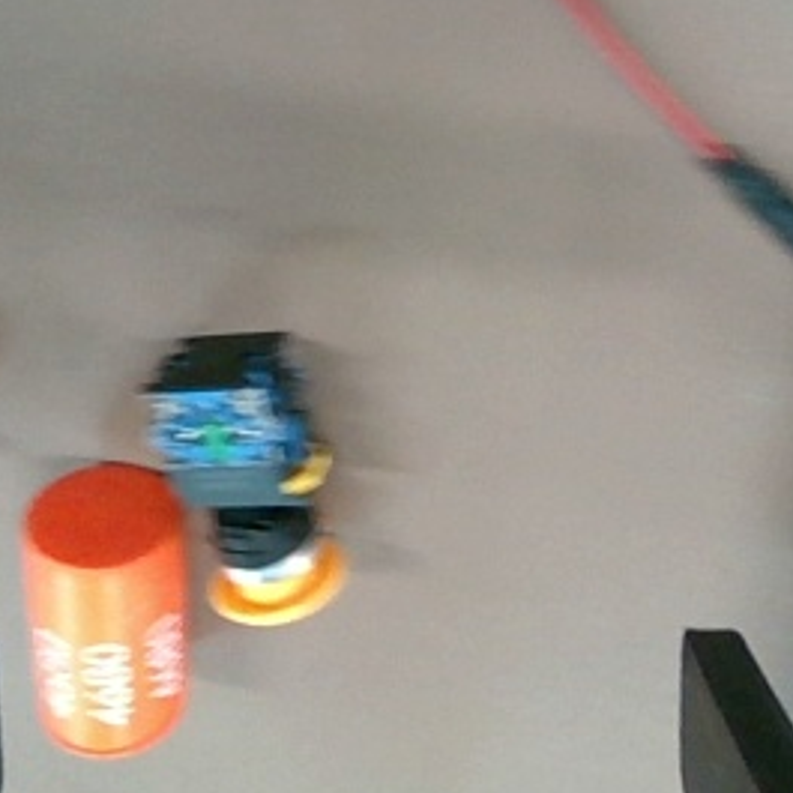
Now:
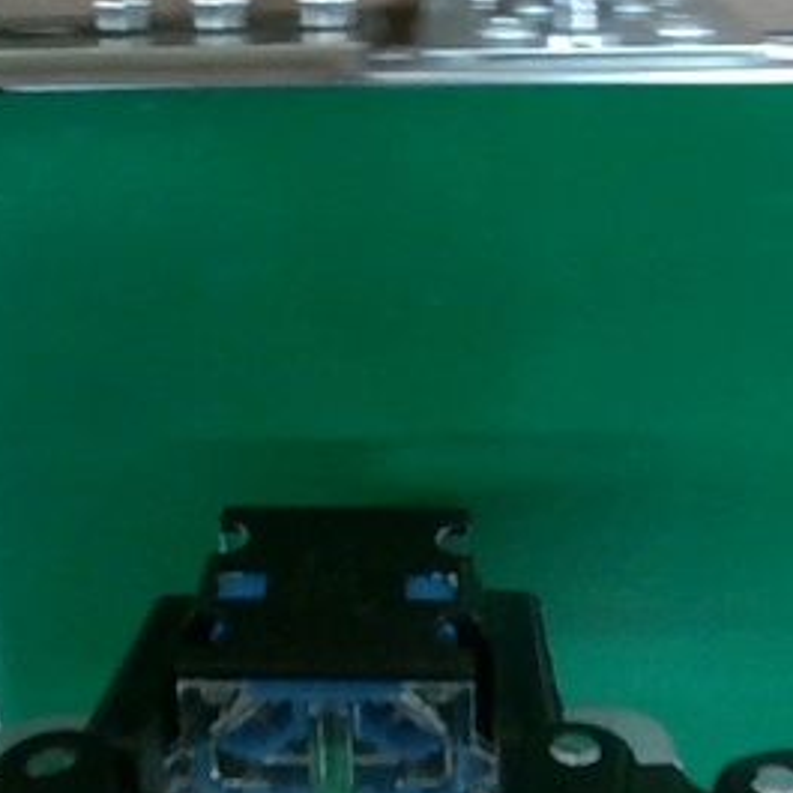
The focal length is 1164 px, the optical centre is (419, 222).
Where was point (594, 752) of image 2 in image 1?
on the gripper
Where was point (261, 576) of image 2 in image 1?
out of view
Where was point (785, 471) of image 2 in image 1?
out of view
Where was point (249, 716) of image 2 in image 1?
out of view
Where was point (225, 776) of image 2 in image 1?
out of view
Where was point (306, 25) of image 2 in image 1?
out of view
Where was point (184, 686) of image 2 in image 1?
on the gripper
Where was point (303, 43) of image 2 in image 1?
out of view
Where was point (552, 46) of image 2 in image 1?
out of view
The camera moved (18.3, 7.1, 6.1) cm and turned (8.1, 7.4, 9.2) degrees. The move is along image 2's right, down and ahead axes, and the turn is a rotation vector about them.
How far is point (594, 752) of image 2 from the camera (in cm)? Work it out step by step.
In image 1: it moves with the camera, so can't triangulate
Depth by eye: about 11.5 cm
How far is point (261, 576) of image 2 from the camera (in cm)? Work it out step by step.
In image 1: out of view, so can't triangulate
Depth by eye: about 14.4 cm
